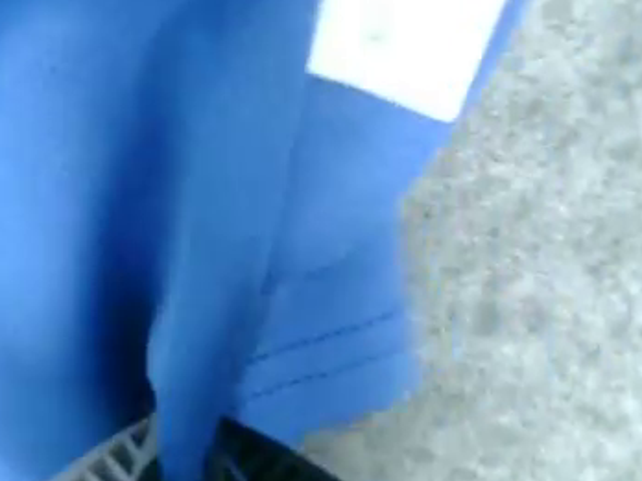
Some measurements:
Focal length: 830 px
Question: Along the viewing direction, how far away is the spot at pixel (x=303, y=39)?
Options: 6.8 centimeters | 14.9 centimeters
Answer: 14.9 centimeters

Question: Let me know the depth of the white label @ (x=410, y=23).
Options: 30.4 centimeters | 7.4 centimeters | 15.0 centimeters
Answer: 15.0 centimeters

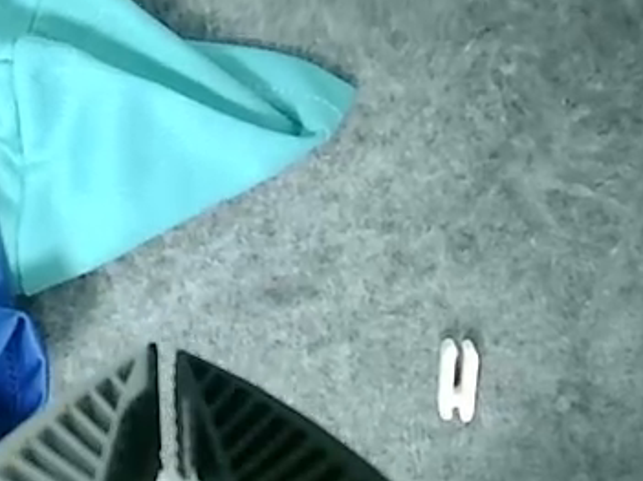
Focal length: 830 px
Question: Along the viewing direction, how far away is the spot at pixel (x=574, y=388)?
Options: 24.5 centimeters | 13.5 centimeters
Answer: 24.5 centimeters

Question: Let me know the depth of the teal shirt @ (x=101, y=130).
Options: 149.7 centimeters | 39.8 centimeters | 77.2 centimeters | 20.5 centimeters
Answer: 20.5 centimeters

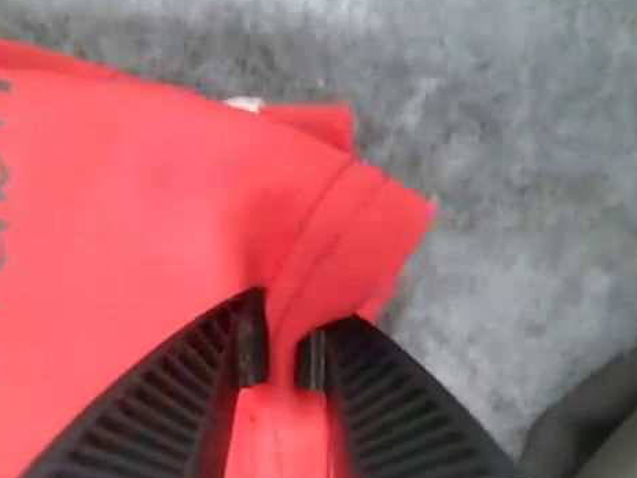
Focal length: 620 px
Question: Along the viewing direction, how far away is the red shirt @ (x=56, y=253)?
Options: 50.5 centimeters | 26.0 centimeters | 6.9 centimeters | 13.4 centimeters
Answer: 13.4 centimeters

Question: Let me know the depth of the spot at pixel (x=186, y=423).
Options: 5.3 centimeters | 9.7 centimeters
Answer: 9.7 centimeters

